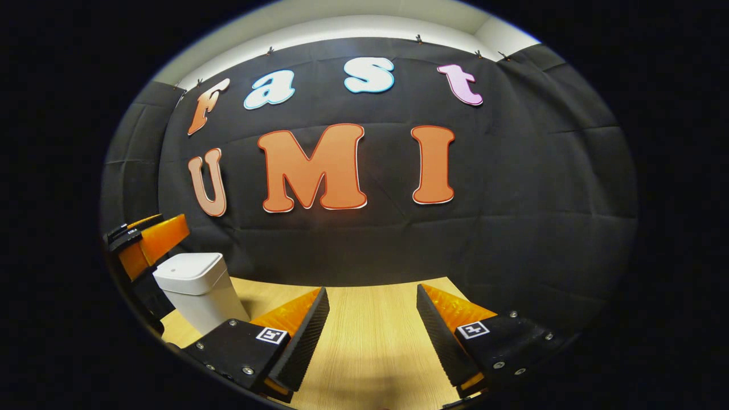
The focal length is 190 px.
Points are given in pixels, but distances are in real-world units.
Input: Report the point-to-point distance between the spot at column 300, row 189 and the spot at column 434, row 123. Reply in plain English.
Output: The distance separating the spot at column 300, row 189 and the spot at column 434, row 123 is roughly 20.0 inches.
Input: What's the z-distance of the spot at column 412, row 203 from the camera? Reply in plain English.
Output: The camera depth at the spot at column 412, row 203 is 22.6 inches.
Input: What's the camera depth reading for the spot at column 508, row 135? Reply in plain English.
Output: The camera sees the spot at column 508, row 135 at a depth of 19.9 inches.
